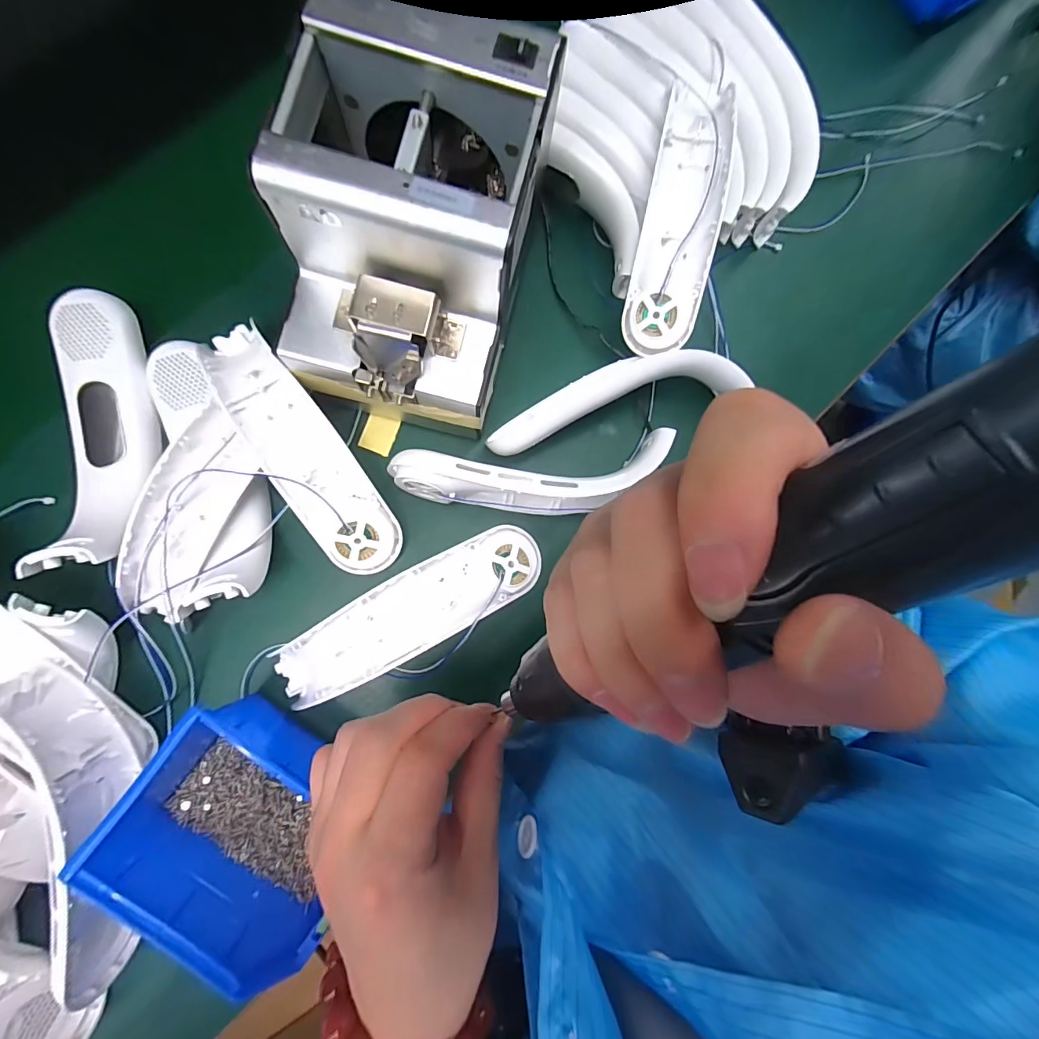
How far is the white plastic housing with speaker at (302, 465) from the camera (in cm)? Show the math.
Edge pixels: (213, 338), (386, 569)
Physical size: about 19.7 cm
Size in pixels = sqrt((386 - 213)^2 + (569 - 338)^2) = 289 px
Focal length: about 460 px
Depth = focal length * physical size / size in pixels = 460 * 19.7 / 289 = 31.4 cm
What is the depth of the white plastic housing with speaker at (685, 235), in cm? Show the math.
Edge pixels: (728, 85), (669, 352)
Physical size: about 19.2 cm
Size in pixels = sqrt((728 - 669)^2 + (352 - 85)^2) = 273 px
Depth = focal length * physical size / size in pixels = 460 * 19.2 / 273 = 32.4 cm
